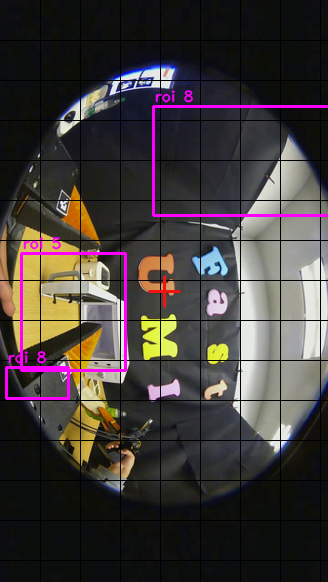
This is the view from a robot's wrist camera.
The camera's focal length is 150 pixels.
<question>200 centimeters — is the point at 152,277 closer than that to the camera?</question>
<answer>Yep.</answer>
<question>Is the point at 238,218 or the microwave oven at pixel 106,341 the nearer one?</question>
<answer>The microwave oven at pixel 106,341.</answer>
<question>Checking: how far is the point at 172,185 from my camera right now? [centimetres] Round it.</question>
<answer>Around 73 centimeters.</answer>
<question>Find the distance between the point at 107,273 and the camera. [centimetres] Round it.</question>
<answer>Around 69 centimeters.</answer>
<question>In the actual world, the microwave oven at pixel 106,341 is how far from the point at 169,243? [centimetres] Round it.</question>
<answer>Around 82 centimeters.</answer>
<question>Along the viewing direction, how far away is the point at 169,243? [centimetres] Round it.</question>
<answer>Around 105 centimeters.</answer>
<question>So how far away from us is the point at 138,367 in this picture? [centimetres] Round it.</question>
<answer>Around 96 centimeters.</answer>
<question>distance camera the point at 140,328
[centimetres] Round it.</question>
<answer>Around 102 centimeters.</answer>
